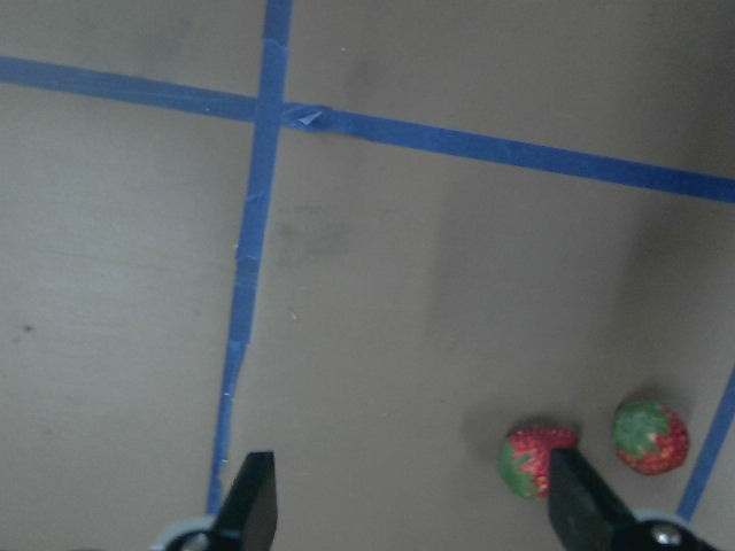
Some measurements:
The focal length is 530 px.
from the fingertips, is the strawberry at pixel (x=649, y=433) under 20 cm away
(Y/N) Y
